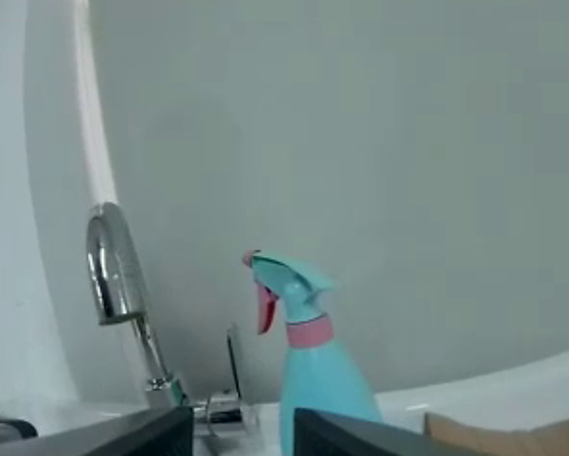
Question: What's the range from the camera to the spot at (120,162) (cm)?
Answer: Maybe 56.1 cm.

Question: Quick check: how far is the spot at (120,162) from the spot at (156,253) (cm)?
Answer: Around 21.9 cm.

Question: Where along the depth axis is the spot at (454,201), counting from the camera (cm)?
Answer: Its depth is about 42.6 cm.

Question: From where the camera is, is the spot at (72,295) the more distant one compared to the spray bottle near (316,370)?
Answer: Yes

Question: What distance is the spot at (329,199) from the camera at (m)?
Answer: Approximately 0.466 m.

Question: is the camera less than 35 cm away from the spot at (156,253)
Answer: No

